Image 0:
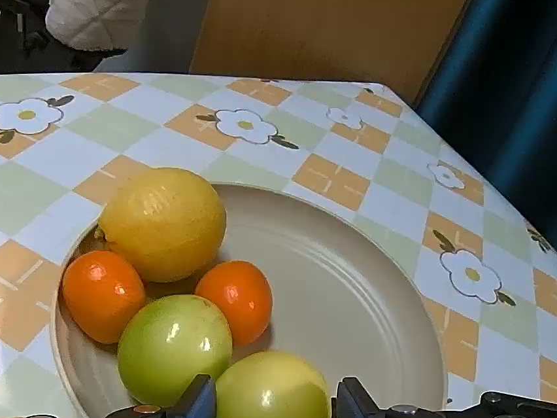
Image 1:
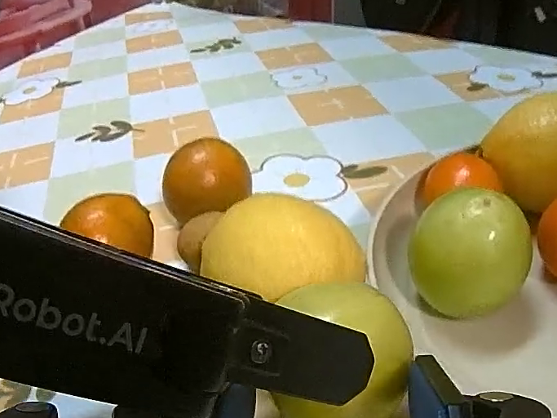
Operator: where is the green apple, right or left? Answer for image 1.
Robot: right
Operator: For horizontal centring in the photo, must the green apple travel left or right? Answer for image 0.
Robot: right
